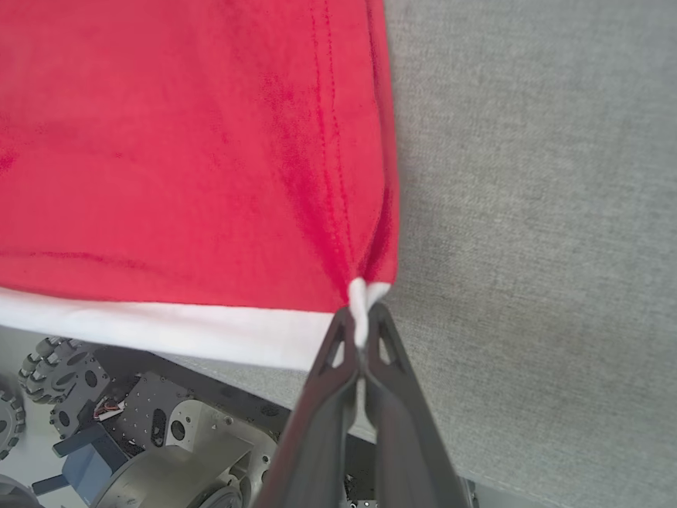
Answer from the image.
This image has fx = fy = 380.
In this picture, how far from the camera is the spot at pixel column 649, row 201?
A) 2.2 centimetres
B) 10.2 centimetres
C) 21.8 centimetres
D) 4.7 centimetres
B
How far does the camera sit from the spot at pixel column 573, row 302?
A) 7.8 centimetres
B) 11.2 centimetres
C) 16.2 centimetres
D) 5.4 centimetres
B
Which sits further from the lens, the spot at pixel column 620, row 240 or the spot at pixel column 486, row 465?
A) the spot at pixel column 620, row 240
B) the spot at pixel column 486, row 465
B
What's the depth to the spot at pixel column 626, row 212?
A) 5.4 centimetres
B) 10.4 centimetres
B
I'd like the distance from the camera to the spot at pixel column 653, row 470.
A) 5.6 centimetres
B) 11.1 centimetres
B
